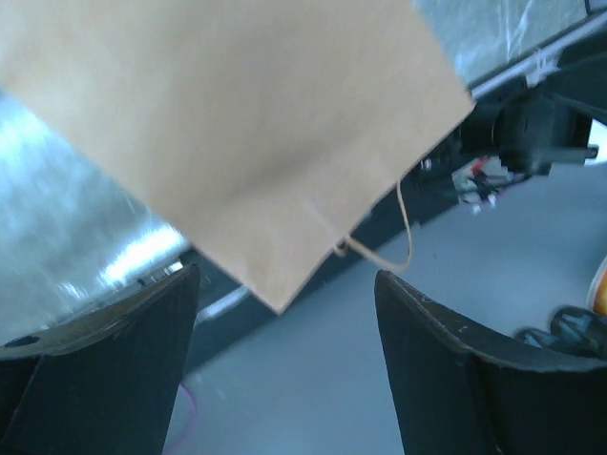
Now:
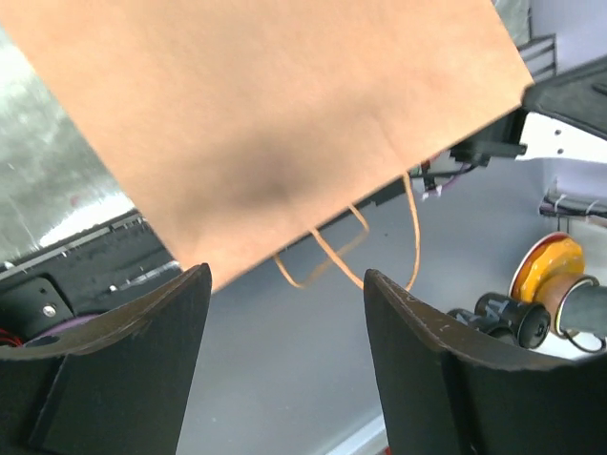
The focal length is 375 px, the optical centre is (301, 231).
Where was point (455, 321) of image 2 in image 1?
on the gripper
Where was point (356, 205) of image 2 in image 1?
[397, 228]
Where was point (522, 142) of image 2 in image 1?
[591, 144]
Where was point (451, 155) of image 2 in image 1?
[503, 166]
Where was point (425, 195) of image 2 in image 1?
[476, 208]
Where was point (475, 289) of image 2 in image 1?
[544, 301]
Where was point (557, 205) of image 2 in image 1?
out of view
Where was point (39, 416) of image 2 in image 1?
on the gripper
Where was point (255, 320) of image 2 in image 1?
[298, 362]
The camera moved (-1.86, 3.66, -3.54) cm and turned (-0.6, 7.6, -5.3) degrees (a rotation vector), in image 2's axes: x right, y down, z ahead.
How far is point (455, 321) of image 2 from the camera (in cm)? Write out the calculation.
In image 1: it moves with the camera, so can't triangulate
Depth ≈ 9.3 cm
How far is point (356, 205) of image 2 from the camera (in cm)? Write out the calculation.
In image 1: (397, 228)
Lens distortion: small
With the camera's turn undone = (397, 228) rotated by (0.6, -7.6, 5.3) degrees = (346, 231)
Shift in y = 231 - 205 = 26 px
Pixels from centre = 231 - 231 = 0 px
Depth = (focal length * move down - pixels from centre * move ahead) / shift = (375 * 3.66 - 0 * (-3.54)) / 26 = (1372.5 - 0) / 26 = 1372.5 / 26 = 52.8 cm
